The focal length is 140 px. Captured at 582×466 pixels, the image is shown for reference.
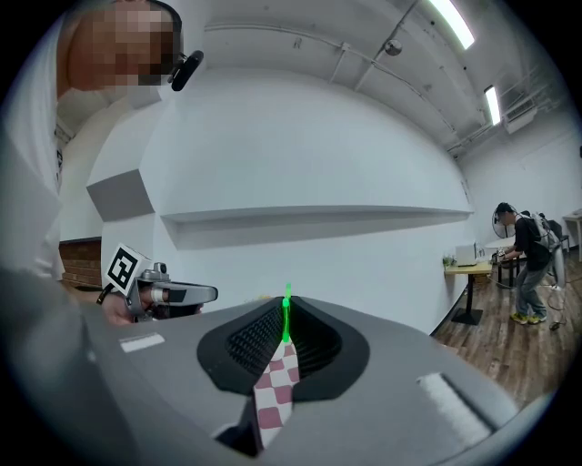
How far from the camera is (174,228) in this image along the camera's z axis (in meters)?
0.613

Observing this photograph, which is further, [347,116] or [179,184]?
[347,116]

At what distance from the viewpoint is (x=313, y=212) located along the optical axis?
2.640ft

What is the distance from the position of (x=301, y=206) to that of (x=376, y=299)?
853 mm

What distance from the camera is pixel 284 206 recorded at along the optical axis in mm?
633

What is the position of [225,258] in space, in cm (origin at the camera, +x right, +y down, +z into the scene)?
(-34.1, 14.1, 68.1)

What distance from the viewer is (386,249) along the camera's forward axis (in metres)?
0.929

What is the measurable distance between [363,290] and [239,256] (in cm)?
81.5

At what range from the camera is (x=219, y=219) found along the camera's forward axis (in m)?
0.701

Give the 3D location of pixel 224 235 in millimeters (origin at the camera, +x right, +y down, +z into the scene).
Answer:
(-358, 21, 700)

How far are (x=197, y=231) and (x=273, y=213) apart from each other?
431 millimetres

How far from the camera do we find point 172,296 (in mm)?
162

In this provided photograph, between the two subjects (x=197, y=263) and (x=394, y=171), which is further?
(x=394, y=171)

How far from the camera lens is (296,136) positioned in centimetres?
74.0

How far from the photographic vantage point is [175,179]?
1.741ft

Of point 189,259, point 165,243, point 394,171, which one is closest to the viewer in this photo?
point 165,243

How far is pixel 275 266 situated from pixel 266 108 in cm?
103.0

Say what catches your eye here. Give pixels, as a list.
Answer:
- star stick (285, 320)
